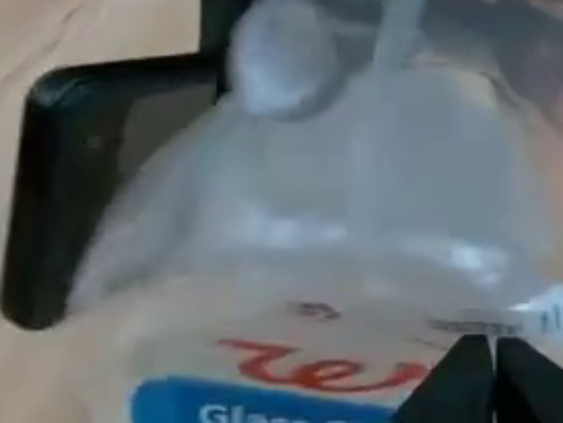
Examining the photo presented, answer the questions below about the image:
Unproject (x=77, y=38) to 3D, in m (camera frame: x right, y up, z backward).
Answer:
(-0.103, 0.090, -0.389)

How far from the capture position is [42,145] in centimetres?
17.2

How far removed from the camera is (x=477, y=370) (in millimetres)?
85

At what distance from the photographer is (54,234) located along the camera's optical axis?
0.18 meters

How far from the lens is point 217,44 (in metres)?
0.23

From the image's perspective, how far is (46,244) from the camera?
0.18 m

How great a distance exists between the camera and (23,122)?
173mm

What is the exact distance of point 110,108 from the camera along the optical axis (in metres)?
0.18

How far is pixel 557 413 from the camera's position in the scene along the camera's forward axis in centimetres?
7.0

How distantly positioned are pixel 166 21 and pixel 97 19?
0.114 ft

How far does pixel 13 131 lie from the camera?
336 millimetres

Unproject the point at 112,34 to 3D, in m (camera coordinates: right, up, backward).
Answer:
(-0.087, 0.095, -0.395)

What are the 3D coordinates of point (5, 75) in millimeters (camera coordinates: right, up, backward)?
(-129, 64, -363)
